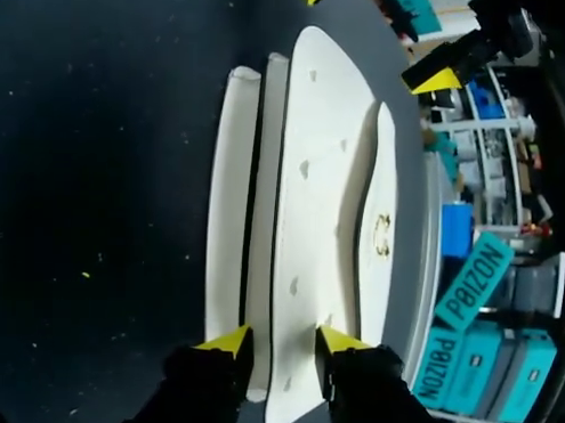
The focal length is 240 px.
Please report the distance between the lens and the bag @ <305, 181>. Give it in cm.
10.2cm
Please report the distance between the lens and the spot at pixel <240, 246>. Give it in cm.
12.9cm
Please report the distance between the lens and the spot at pixel <283, 258>. Give it in cm.
9.2cm
